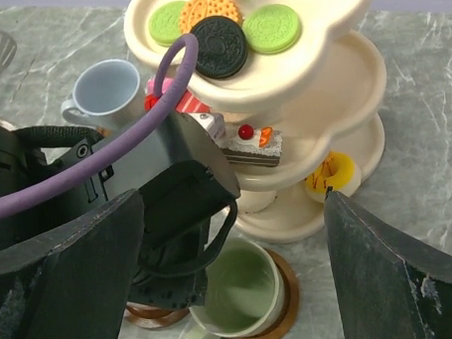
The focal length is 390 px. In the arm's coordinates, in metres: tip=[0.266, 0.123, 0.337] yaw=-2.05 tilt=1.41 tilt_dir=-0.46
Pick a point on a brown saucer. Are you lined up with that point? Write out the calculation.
Brown saucer: pixel (280, 328)
Going straight down, the gripper lands at: (282, 313)
Error right in the picture ≈ -0.003 m
Error up in the picture ≈ -0.013 m
Picture right, in the arm's axes = (cos(yaw), sin(yaw)) = (cos(-2.05), sin(-2.05)) = (-0.461, -0.887)
Picture up, in the arm's axes = (-sin(yaw), cos(yaw)) = (0.887, -0.461)
Move = error right × picture right + error up × picture up = -0.003 × (-0.461, -0.887) + (-0.013) × (0.887, -0.461) = (-0.010, 0.009) m
New position = tip + move = (0.266, 0.123) + (-0.010, 0.009) = (0.256, 0.132) m
Distance to move = √((-0.010)² + 0.009²) = 0.013 m
Lined up (within 0.02 m)? 0.013 < 0.02, so yes
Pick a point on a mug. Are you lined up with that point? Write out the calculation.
Mug: pixel (105, 101)
Going straight down, the gripper lands at: (282, 313)
Error right in the picture ≈ -0.220 m
Error up in the picture ≈ 0.256 m
Picture right, in the arm's axes = (cos(yaw), sin(yaw)) = (cos(-2.05), sin(-2.05)) = (-0.461, -0.887)
Picture up, in the arm's axes = (-sin(yaw), cos(yaw)) = (0.887, -0.461)
Move = error right × picture right + error up × picture up = -0.220 × (-0.461, -0.887) + 0.256 × (0.887, -0.461) = (0.328, 0.077) m
New position = tip + move = (0.266, 0.123) + (0.328, 0.077) = (0.594, 0.200) m
Distance to move = √(0.328² + 0.077²) = 0.337 m
Lined up (within 0.02 m)? 0.337 ≥ 0.02, so no
